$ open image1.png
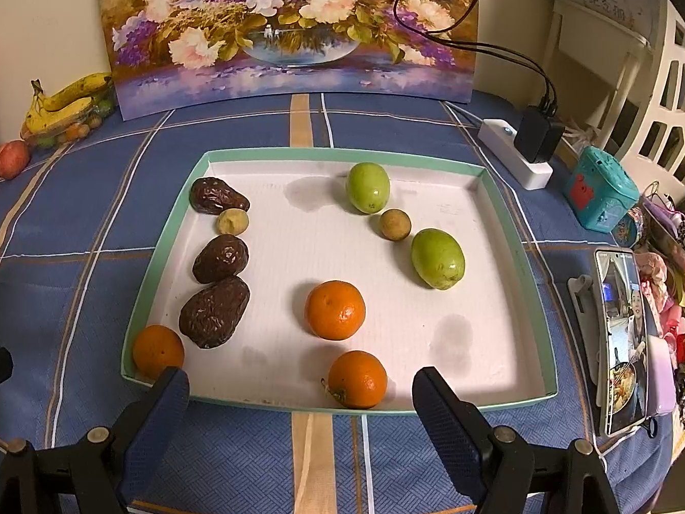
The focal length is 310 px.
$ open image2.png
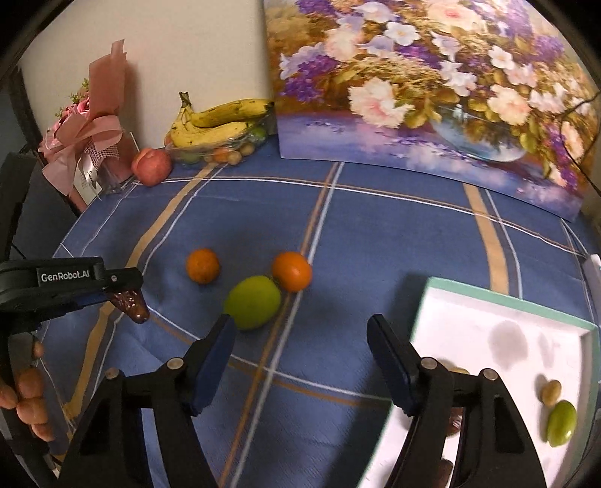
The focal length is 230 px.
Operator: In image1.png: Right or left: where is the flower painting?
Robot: Left.
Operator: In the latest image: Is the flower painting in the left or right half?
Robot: Right.
